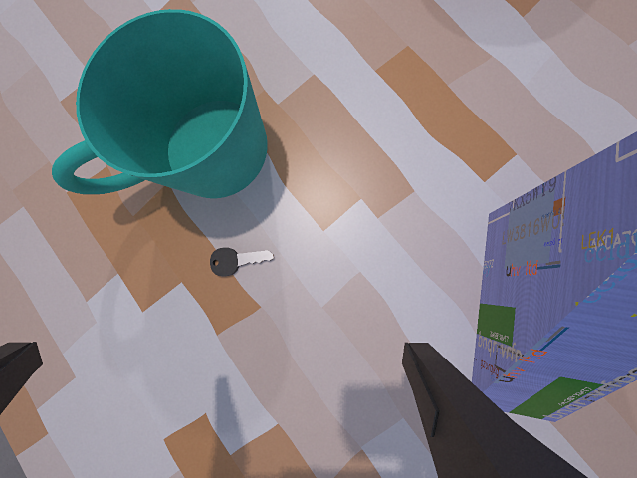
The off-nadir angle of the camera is 10°.
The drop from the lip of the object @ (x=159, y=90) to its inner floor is 70 mm.
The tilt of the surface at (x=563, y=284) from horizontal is 90°.
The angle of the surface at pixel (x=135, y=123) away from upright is 7°.
